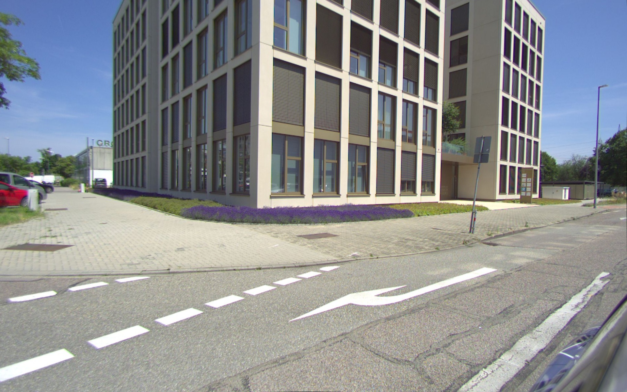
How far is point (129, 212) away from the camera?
48.4 feet

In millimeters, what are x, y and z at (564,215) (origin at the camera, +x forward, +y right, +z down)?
(19959, 15687, 1352)

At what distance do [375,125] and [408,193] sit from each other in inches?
224

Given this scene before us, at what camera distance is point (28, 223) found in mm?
10855

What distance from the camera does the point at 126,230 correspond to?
10.0 m

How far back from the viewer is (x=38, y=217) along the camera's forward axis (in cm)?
1260

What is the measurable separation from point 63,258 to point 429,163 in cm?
2391

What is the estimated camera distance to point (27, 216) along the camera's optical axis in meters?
12.4

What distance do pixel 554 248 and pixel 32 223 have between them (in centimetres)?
1635

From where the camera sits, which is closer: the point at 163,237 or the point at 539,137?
the point at 163,237

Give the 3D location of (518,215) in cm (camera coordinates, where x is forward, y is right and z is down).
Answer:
(1909, 1232, 129)

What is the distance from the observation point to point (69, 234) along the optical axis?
9.11 m

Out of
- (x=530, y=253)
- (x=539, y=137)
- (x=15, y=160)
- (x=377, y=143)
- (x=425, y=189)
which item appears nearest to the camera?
(x=530, y=253)

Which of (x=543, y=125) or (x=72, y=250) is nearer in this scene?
(x=72, y=250)

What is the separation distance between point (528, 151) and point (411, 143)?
24818 millimetres

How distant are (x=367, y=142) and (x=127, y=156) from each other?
30879mm

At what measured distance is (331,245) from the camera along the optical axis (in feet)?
28.6

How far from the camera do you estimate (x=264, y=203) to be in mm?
15619

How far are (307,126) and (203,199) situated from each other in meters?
7.17

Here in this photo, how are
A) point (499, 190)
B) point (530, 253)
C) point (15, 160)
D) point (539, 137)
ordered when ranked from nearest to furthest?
1. point (530, 253)
2. point (499, 190)
3. point (539, 137)
4. point (15, 160)

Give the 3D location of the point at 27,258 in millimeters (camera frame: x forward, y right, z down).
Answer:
(6624, -5763, 1301)

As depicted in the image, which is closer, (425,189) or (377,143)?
(377,143)

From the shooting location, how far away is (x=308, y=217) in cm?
1241
